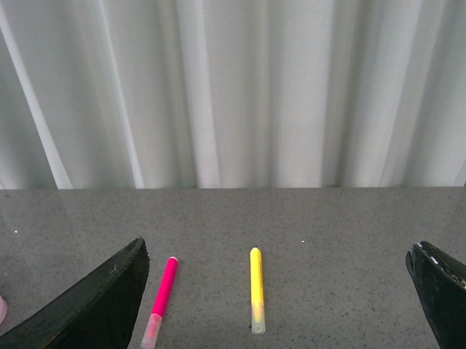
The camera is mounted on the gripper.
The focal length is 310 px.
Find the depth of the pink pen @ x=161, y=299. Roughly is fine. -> 38 cm
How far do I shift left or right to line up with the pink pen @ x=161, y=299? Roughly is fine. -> 12 cm left
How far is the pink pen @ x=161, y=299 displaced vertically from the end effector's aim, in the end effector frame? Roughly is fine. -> 25 cm down
